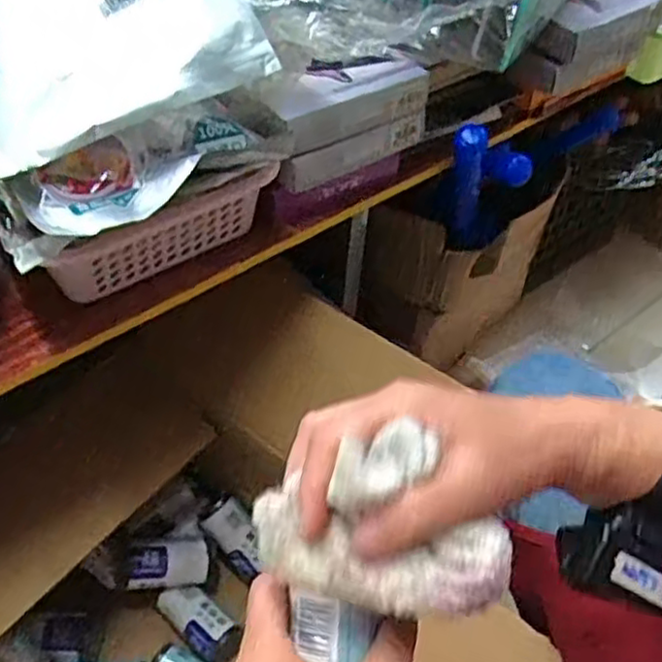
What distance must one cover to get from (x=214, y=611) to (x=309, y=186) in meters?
0.519

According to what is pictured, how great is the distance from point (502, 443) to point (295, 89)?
1.235 ft

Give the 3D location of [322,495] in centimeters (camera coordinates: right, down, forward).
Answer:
(-0.4, 7.1, 31.0)

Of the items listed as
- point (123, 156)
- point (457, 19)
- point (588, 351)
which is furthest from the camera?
point (588, 351)

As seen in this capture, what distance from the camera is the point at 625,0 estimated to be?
2.306 ft

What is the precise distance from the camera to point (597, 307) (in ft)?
4.335

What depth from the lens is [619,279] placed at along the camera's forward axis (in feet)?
4.260

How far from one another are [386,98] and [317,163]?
0.269 feet

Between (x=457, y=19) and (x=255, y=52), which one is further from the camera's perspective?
(x=457, y=19)

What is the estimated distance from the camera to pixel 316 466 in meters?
0.315

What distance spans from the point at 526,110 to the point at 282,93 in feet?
1.071

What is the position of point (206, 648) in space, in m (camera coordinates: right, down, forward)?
(-0.141, 0.359, 0.820)

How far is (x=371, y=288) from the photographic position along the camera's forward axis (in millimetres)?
1016

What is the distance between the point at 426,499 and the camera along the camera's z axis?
30.1cm

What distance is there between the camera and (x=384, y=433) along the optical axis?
12.11 inches

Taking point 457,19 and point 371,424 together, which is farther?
point 457,19

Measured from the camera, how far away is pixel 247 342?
76.5cm

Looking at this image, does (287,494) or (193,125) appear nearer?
(287,494)

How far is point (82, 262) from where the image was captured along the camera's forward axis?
532 mm

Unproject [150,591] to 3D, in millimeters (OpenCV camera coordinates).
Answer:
(-210, 303, 841)

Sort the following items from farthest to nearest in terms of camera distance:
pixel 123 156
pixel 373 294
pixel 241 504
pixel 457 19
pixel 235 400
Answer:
pixel 373 294, pixel 241 504, pixel 235 400, pixel 457 19, pixel 123 156

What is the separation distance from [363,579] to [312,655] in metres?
0.056

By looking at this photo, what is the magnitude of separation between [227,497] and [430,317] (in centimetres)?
39.4
